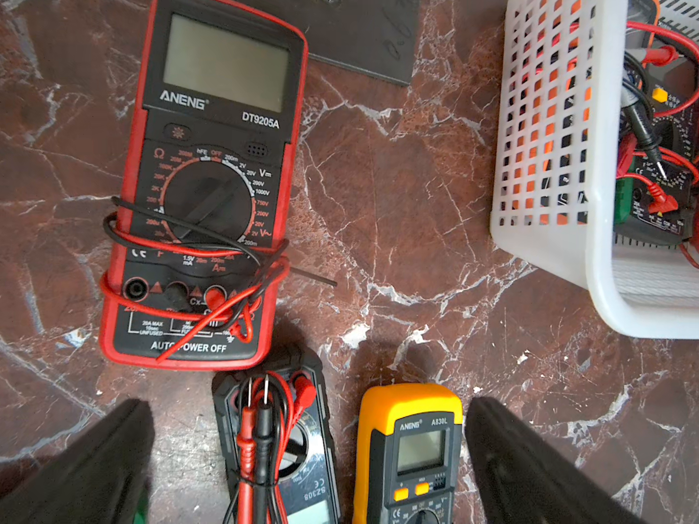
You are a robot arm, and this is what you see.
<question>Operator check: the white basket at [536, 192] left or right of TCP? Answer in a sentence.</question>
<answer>To reach the white basket at [536, 192], the hand has to go right.</answer>
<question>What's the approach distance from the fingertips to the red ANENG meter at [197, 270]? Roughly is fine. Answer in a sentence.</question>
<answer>To be level with the red ANENG meter at [197, 270], the gripper must still advance 8 centimeters.</answer>
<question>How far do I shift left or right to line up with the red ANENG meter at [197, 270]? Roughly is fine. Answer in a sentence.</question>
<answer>Compared with the fingertips, the red ANENG meter at [197, 270] sits off to the side by 6 centimeters left.</answer>
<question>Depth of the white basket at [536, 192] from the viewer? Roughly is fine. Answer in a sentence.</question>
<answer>The scene depth at the white basket at [536, 192] is 21 centimeters.</answer>
